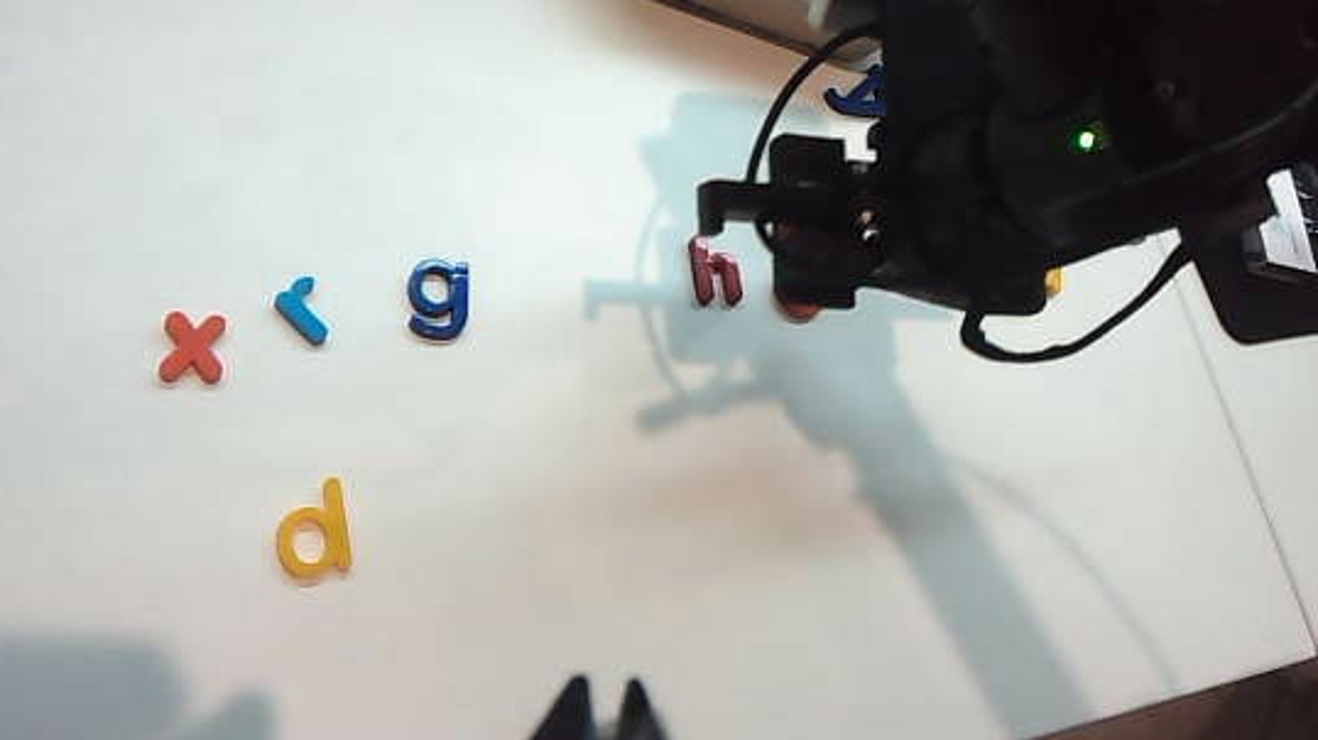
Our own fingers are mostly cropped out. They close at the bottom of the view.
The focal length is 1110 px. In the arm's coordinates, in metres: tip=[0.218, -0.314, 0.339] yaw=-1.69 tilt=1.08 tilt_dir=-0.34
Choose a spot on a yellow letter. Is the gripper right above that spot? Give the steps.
Yellow letter: pixel (317, 530)
Spot straight below the gripper: below the image
Error right in the image ≈ -0.012 m
Error up in the image ≈ 0.101 m
Image right, in the arm's axes = (cos(yaw), sin(yaw)) = (cos(-1.69), sin(-1.69)) = (-0.119, -0.993)
Image up, in the arm's axes = (-sin(yaw), cos(yaw)) = (0.993, -0.119)
Move = error right · image right + error up · image up = -0.012 · (-0.119, -0.993) + 0.101 · (0.993, -0.119) = (0.102, 0.000) m
New position = tip + move = (0.218, -0.314) + (0.102, 0.000) = (0.320, -0.314) m
Length of the move = √(0.102² + 0.000²) = 0.102 m
Lined up (within 0.02 m)? 0.102 ≥ 0.02, so no
